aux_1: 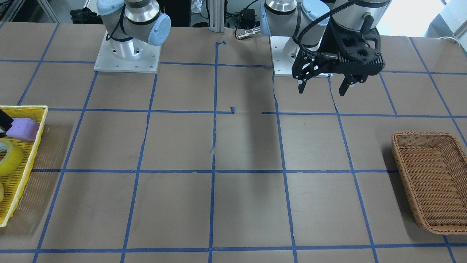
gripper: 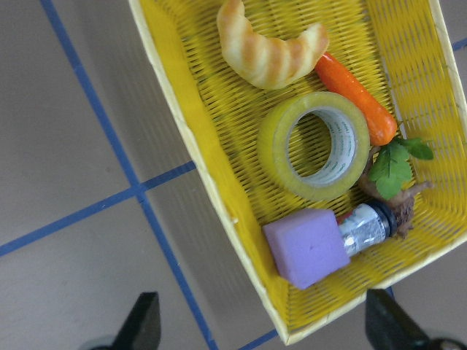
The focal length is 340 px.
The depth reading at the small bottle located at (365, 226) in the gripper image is 349 millimetres.
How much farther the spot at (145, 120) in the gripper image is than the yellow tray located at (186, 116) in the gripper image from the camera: 82 millimetres.
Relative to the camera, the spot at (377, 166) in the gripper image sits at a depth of 356 millimetres.
